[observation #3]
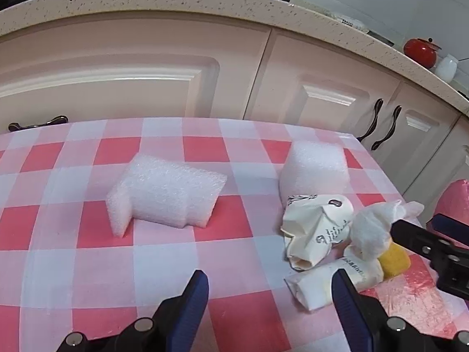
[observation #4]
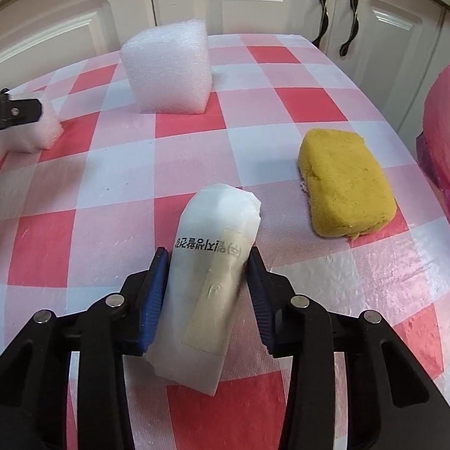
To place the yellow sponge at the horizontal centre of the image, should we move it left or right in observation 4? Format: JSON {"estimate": "left"}
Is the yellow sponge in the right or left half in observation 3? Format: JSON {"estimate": "right"}
